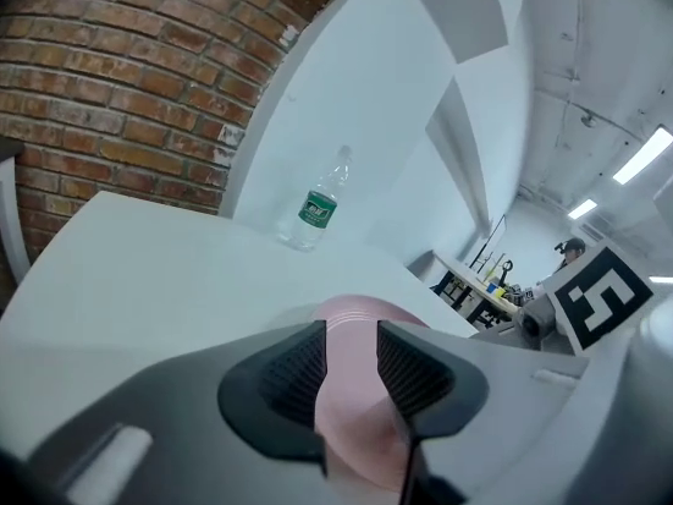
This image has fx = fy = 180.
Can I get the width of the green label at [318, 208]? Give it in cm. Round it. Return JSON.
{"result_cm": 6}
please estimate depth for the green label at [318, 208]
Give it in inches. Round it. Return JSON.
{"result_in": 13}
